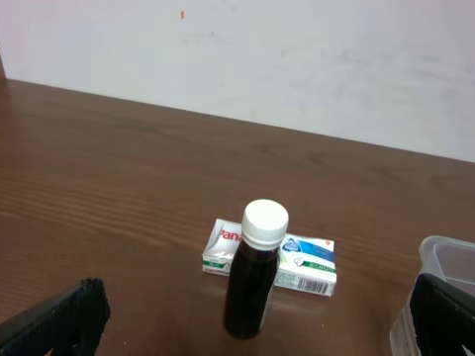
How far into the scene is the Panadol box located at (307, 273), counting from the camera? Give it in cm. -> The camera is 28.1 centimetres from the Panadol box located at (307, 273).
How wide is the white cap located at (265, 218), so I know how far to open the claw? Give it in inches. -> I'd put it at 1.1 inches.
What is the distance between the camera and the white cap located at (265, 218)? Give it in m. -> It's roughly 0.209 metres from the lens.
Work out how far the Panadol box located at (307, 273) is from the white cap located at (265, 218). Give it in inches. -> 3.9 inches or so.
